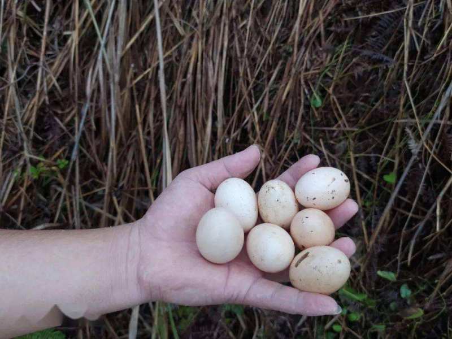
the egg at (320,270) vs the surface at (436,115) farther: The surface at (436,115)
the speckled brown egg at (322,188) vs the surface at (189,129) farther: The surface at (189,129)
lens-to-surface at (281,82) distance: 64.0 centimetres
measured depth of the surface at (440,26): 61.8 centimetres
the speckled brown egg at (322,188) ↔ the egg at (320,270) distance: 7.2 centimetres
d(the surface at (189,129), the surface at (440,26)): 24.8 centimetres
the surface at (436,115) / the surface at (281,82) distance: 14.5 centimetres
